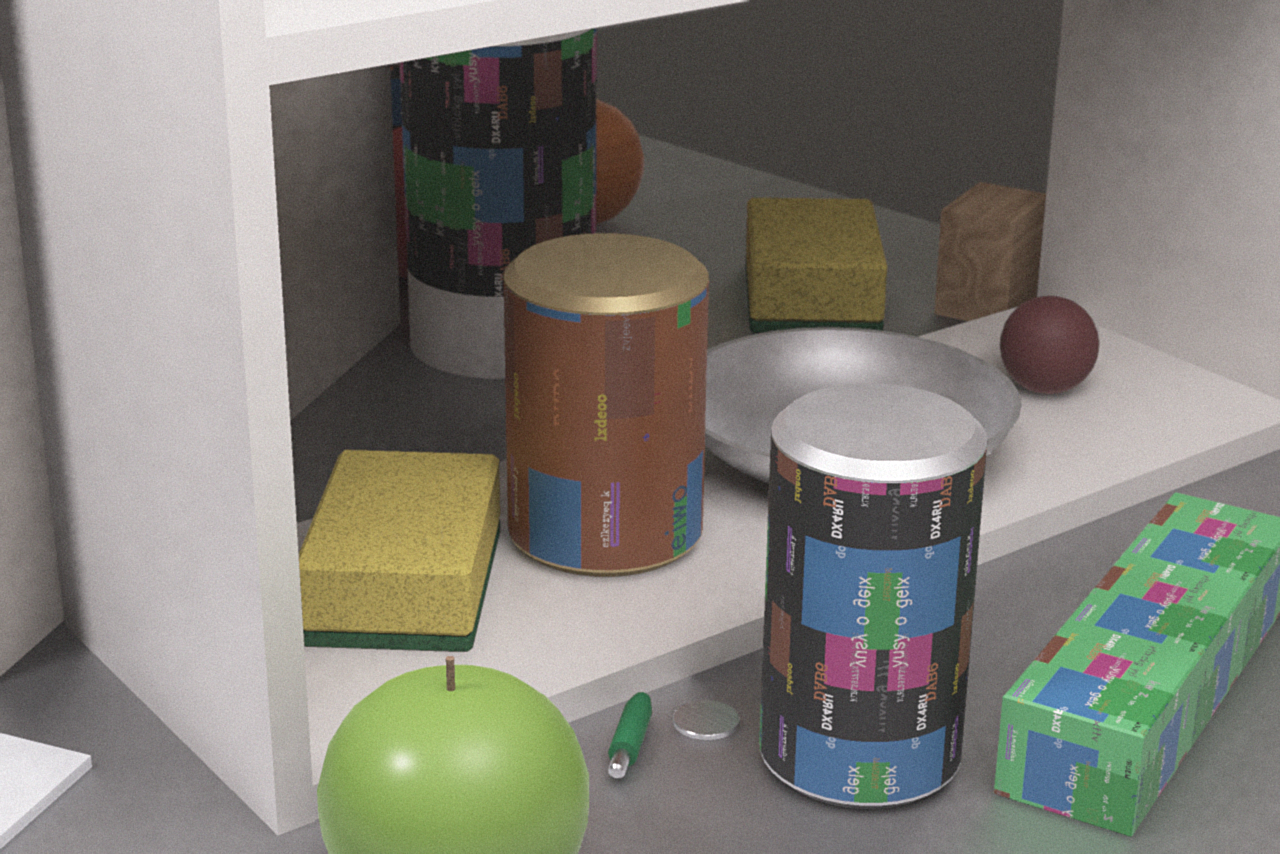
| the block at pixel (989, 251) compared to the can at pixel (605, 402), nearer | the can |
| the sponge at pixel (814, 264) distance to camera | 1048 mm |
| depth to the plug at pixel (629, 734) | 722 mm |
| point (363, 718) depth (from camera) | 625 mm |
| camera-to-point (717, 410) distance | 916 mm |
